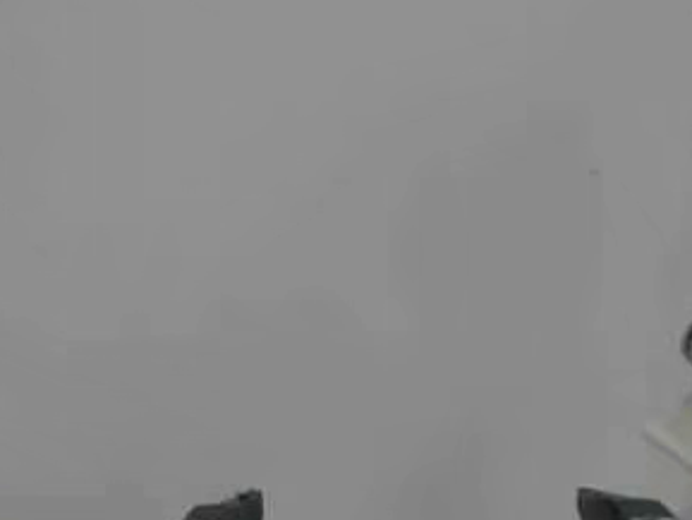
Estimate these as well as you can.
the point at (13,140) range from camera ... 27.1in
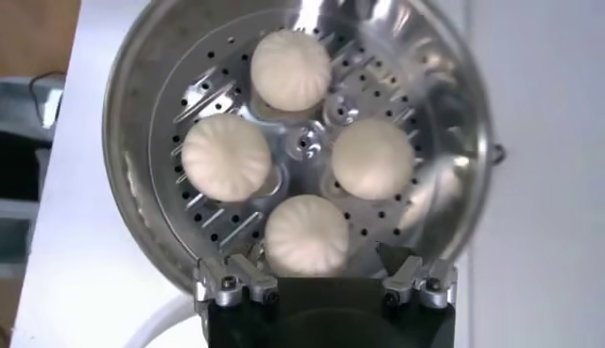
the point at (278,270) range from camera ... 9.9in
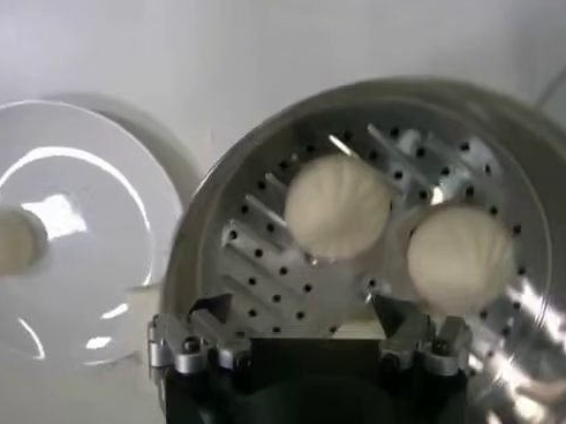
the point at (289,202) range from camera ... 10.4in
